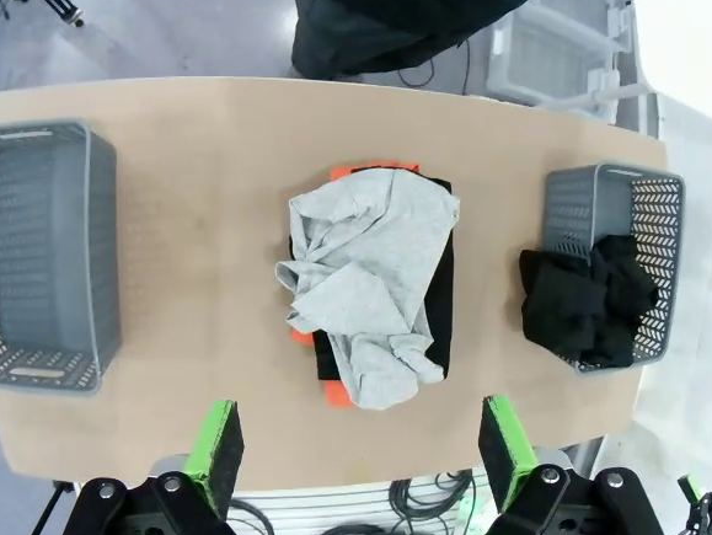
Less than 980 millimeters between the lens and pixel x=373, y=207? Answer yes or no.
yes
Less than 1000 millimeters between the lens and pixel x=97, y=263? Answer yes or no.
yes
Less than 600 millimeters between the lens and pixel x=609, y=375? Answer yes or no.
no
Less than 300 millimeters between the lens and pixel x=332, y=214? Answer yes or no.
no
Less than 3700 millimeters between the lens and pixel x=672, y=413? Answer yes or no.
yes
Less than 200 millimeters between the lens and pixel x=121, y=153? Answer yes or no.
no
